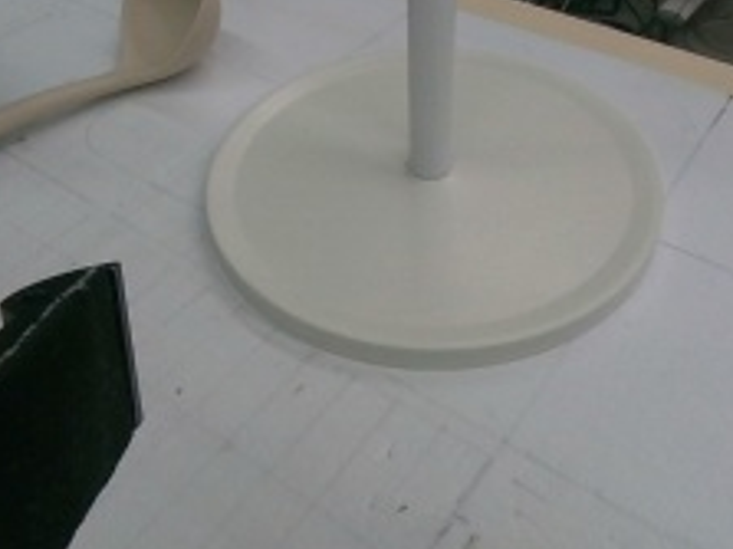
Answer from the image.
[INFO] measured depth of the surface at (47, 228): 0.332 m
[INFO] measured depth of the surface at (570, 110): 0.357 m
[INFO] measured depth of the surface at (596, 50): 0.418 m
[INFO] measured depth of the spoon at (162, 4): 0.413 m
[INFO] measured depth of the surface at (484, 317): 0.270 m
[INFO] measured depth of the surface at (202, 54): 0.418 m
